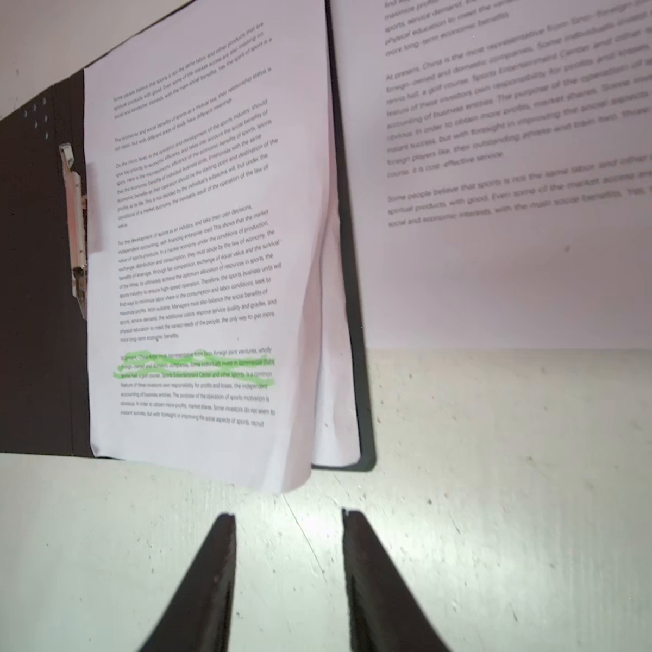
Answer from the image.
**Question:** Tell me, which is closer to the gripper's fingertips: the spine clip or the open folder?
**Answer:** the spine clip

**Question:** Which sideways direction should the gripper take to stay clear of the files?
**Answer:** right

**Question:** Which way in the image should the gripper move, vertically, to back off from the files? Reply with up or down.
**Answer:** down

